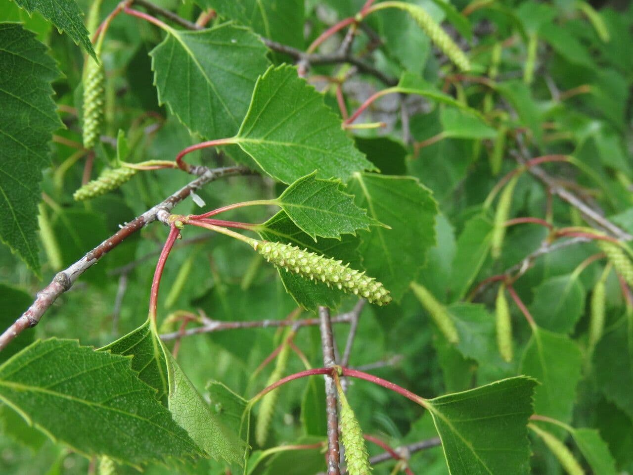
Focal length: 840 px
| the light green leaf near column 295, row 131 breadth | 0.7 in |
| which farther the green leaf near column 178, row 393 or the light green leaf near column 295, row 131 | the light green leaf |
| the slender branch near column 250, row 323 distance from viewpoint | 8.7 in |
| depth at the reddish stem near column 160, row 268 | 5.5 in |
